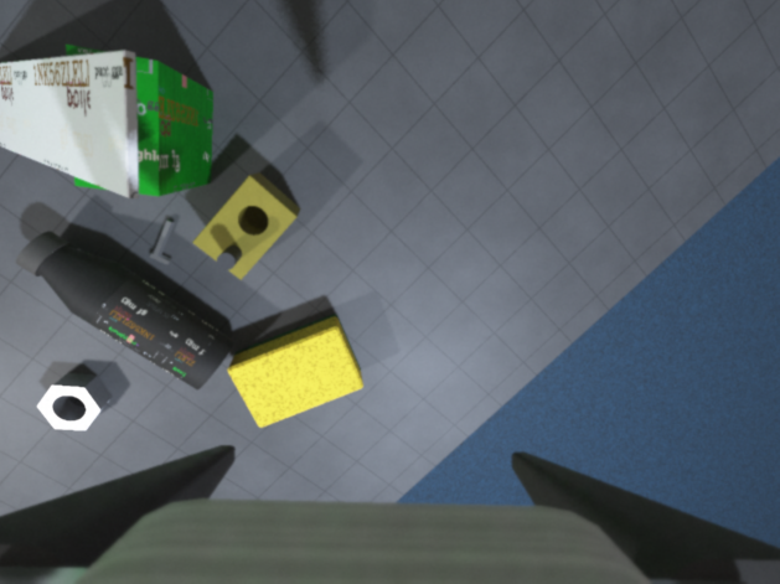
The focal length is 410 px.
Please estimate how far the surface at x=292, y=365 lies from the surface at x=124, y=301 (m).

about 0.13 m

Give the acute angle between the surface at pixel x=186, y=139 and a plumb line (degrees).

about 0°

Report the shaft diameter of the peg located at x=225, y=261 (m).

about 0.01 m

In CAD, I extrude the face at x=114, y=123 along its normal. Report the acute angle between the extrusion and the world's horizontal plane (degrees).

about 43°

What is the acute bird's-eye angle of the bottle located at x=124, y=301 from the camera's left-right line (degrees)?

about 42°

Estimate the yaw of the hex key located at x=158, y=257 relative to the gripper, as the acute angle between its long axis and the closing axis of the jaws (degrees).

about 63°

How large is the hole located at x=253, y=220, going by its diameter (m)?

about 0.02 m

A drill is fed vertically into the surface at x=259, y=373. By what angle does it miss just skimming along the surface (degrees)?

about 90°

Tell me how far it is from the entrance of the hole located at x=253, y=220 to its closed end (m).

about 0.03 m

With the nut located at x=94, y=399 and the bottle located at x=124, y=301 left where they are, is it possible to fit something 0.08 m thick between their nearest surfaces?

no

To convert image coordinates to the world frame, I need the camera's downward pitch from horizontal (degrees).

about 70°

